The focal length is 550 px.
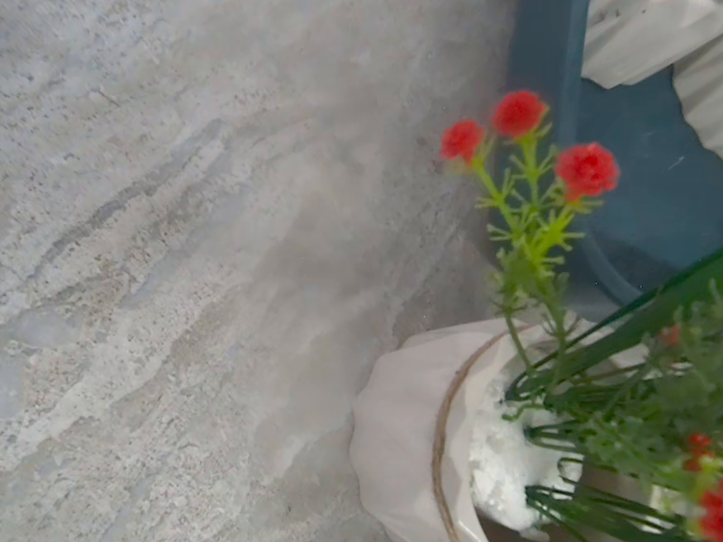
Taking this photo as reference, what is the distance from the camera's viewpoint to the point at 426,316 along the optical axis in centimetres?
25.5

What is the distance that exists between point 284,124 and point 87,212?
3.45 inches

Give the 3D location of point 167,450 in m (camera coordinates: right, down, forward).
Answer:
(-0.073, 0.064, 0.204)

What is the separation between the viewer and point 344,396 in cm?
23.4

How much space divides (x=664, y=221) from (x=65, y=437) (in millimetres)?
318

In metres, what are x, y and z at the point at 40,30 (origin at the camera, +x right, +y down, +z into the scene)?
(-0.122, -0.085, 0.212)

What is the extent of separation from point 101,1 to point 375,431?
191 mm

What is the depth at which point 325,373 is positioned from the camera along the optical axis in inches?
9.14

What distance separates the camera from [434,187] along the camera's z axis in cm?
26.8

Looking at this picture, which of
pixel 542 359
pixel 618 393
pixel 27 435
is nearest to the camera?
pixel 618 393

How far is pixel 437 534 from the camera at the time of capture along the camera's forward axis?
172 mm

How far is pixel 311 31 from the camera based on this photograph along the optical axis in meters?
0.257

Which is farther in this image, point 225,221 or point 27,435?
point 225,221

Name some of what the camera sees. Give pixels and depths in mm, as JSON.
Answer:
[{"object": "red-flowered pot", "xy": [423, 457], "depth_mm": 175}]

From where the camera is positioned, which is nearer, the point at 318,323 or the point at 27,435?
the point at 27,435

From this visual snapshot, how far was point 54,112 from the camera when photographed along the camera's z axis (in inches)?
8.22

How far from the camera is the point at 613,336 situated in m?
0.144

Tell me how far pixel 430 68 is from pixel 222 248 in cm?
13.5
